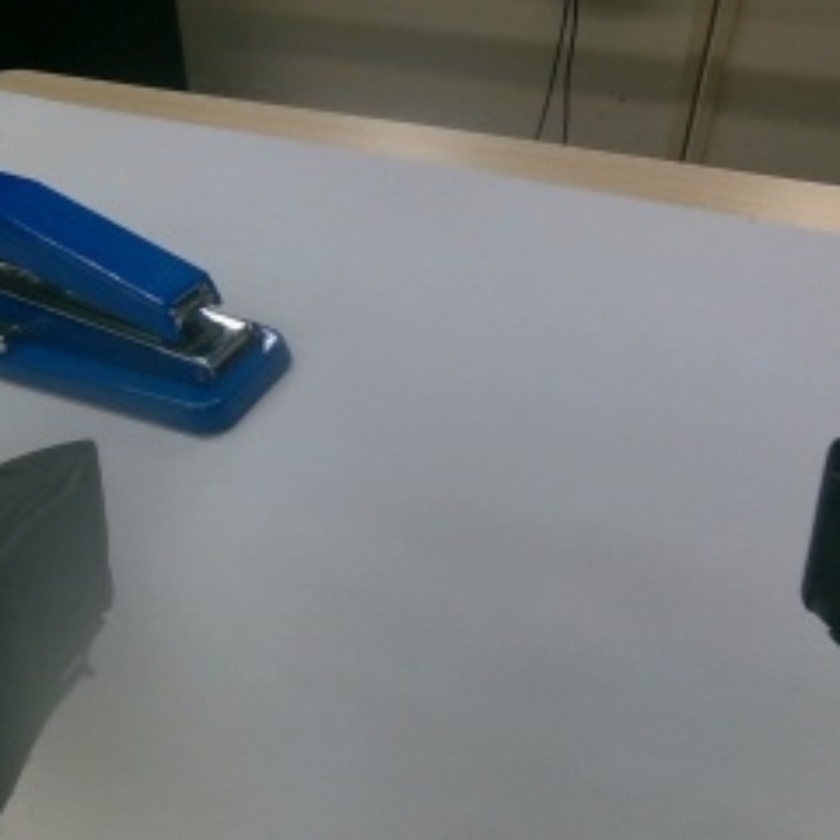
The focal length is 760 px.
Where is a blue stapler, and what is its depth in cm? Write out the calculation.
Pixel: (75, 313)
Endpoints: (62, 393), (115, 226)
Size in pixels = sqrt((115 - 62)^2 + (393 - 226)^2) = 175 px
True size: about 5.7 cm
Depth = focal length * true size / size in pixels = 760 * 5.7 / 175 = 24.8 cm
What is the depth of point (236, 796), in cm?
15.3
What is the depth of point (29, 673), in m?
0.07
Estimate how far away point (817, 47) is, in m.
1.21
